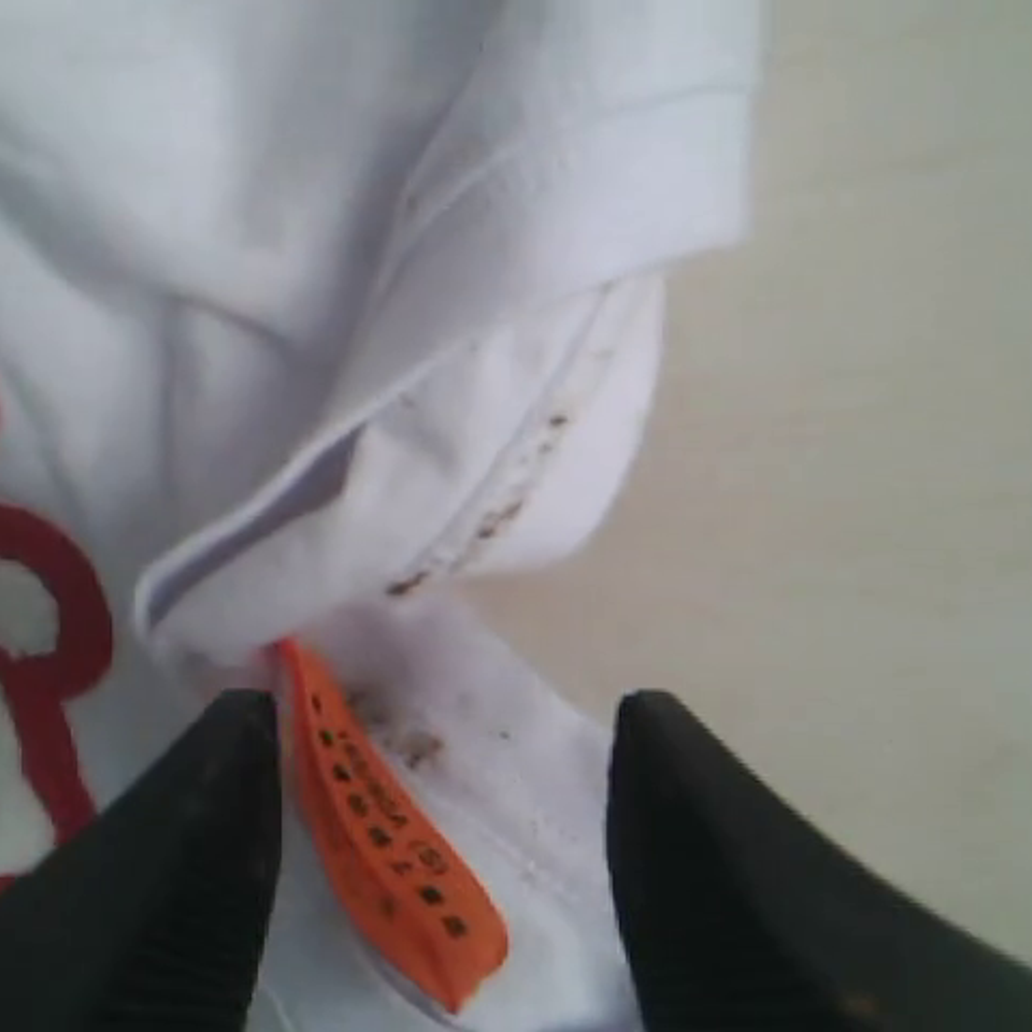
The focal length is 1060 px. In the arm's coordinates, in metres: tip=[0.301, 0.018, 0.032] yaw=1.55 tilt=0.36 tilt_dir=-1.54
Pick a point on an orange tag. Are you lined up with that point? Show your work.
Orange tag: at (405, 904)
Spot straight below the gripper: (538, 581)
Error right in the picture ≈ -0.001 m
Error up in the picture ≈ -0.015 m
Picture right, in the arm's axes = (cos(yaw), sin(yaw)) = (cos(1.55), sin(1.55)) = (0.021, 1.000)
Picture up, in the arm's axes = (-sin(yaw), cos(yaw)) = (-1.000, 0.021)
Move = error right × picture right + error up × picture up = -0.001 × (0.021, 1.000) + (-0.015) × (-1.000, 0.021) = (0.015, -0.001) m
New position = tip + move = (0.301, 0.018) + (0.015, -0.001) = (0.316, 0.017) m
Distance to move = √(0.015² + (-0.001)²) = 0.015 m
Lined up (within 0.02 m)? 0.015 < 0.02, so yes
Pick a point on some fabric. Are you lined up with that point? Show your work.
Fabric: at (194, 327)
Spot straight below the gripper: (538, 581)
Error right in the picture ≈ -0.050 m
Error up in the picture ≈ 0.037 m
Picture right, in the arm's axes = (cos(yaw), sin(yaw)) = (cos(1.55), sin(1.55)) = (0.021, 1.000)
Picture up, in the arm's axes = (-sin(yaw), cos(yaw)) = (-1.000, 0.021)
Move = error right × picture right + error up × picture up = -0.050 × (0.021, 1.000) + 0.037 × (-1.000, 0.021) = (-0.038, -0.049) m
New position = tip + move = (0.301, 0.018) + (-0.038, -0.049) = (0.263, -0.031) m
Distance to move = √((-0.038)² + (-0.049)²) = 0.062 m
Lined up (within 0.02 m)? 0.062 ≥ 0.02, so no
